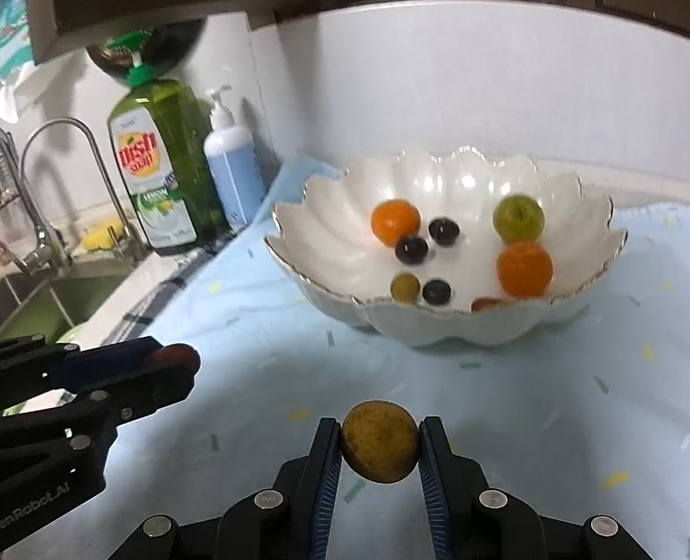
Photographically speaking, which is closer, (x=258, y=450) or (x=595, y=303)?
(x=258, y=450)

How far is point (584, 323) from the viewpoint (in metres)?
0.237

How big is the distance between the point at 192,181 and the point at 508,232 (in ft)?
1.140

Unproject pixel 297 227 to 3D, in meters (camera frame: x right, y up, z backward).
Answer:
(-0.042, 0.046, -0.326)

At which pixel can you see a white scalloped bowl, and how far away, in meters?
[326, 236], 0.351 meters

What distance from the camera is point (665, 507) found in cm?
11.5

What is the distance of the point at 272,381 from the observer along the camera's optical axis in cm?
24.7

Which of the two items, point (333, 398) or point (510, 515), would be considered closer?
point (510, 515)

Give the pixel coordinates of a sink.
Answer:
[44, 297]

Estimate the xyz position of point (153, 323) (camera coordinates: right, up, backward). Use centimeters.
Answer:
(-18.7, -3.7, -33.1)

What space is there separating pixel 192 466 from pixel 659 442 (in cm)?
28.6

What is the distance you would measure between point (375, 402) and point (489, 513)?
57mm

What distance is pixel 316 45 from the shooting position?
0.371 metres

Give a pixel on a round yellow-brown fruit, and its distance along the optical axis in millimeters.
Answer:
(381, 450), 102 millimeters

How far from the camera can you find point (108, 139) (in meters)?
0.512

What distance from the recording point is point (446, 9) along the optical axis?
1.021ft

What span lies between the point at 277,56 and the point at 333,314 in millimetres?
332

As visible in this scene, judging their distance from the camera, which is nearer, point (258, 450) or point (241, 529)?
point (241, 529)

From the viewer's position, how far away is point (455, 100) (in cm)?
37.2

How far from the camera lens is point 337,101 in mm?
409
